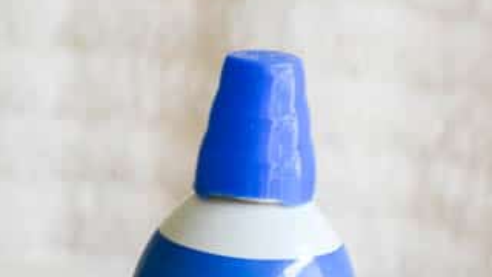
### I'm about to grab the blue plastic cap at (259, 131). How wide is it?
3.0 centimeters

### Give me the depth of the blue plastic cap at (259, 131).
70.6 centimeters

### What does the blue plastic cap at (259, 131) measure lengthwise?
4.4 centimeters

